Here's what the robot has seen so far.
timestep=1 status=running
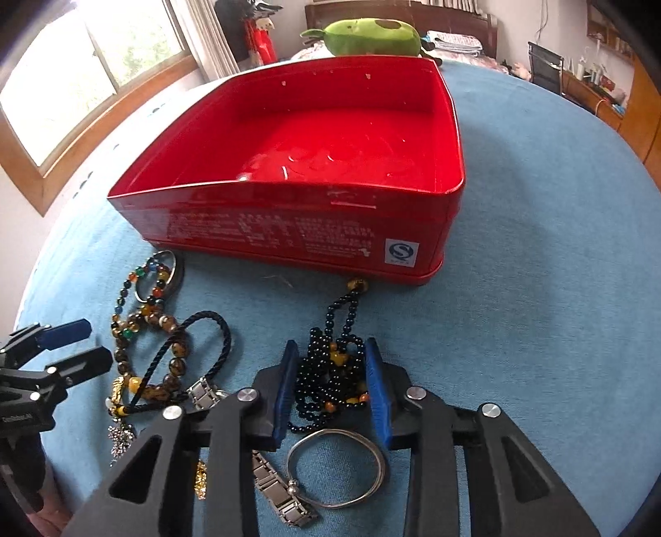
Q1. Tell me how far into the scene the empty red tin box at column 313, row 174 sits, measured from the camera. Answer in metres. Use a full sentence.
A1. The camera depth at the empty red tin box at column 313, row 174 is 0.195 m.

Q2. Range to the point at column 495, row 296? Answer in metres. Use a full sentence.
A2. In camera coordinates, the point at column 495, row 296 has a depth of 0.125 m.

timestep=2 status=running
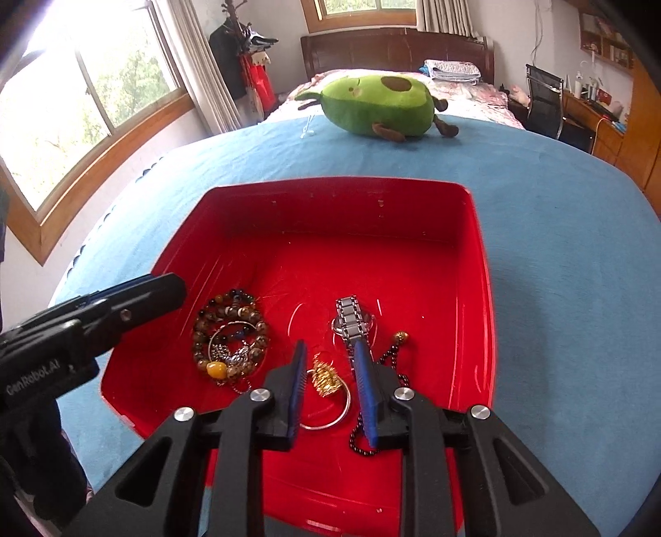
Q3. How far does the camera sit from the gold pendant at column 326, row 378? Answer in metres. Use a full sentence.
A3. In this image, the depth of the gold pendant at column 326, row 378 is roughly 0.172 m.

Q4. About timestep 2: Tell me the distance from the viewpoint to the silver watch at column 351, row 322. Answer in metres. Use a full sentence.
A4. Along the camera's viewing axis, the silver watch at column 351, row 322 is 0.176 m out.

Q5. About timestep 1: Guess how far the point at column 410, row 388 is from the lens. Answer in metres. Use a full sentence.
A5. The distance from the camera to the point at column 410, row 388 comes out to 0.079 m.

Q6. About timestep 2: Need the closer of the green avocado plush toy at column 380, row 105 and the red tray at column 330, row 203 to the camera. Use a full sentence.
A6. In the comparison between the green avocado plush toy at column 380, row 105 and the red tray at column 330, row 203, the closer to the camera is the red tray.

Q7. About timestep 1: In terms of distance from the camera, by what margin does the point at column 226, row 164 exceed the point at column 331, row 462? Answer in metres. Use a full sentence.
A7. The distance from the camera to the point at column 226, row 164 exceeds that to the point at column 331, row 462 by 0.126 m.

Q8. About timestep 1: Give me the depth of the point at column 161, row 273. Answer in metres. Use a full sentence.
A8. The point at column 161, row 273 has a depth from the camera of 0.164 m.

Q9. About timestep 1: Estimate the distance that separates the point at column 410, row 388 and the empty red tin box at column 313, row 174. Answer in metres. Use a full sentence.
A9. Between the point at column 410, row 388 and the empty red tin box at column 313, row 174, the distance is 0.175 m.

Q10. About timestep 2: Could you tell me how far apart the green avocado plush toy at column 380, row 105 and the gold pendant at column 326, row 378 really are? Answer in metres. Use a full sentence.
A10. A string stretched from the green avocado plush toy at column 380, row 105 to the gold pendant at column 326, row 378 would measure 0.357 m.

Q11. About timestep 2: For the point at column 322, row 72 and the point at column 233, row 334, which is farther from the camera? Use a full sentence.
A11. For the point at column 322, row 72 versus the point at column 233, row 334, the deeper object is the point at column 322, row 72.

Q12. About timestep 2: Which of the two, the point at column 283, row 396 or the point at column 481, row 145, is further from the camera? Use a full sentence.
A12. Comparing how far the point at column 283, row 396 and the point at column 481, row 145 are from the camera, the farther is the point at column 481, row 145.

